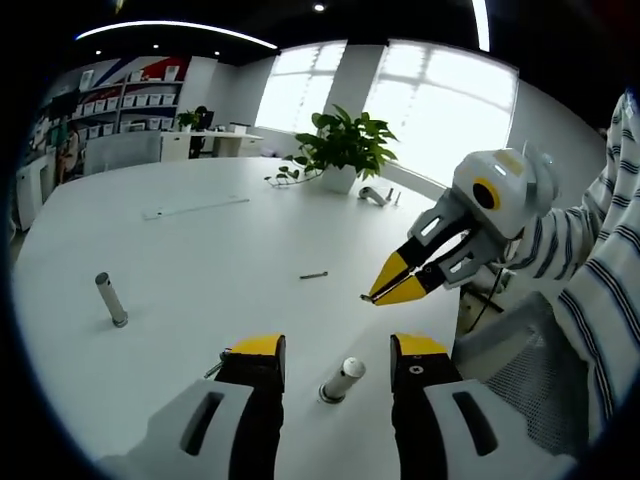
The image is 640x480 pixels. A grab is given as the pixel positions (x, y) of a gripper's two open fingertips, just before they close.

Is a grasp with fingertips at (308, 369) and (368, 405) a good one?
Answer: Yes

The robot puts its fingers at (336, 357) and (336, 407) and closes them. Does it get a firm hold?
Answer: Yes

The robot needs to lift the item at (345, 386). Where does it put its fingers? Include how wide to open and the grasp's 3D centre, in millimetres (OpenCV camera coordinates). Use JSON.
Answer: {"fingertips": [[322, 378], [361, 385]], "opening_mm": 36, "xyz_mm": [7, 122, 158]}

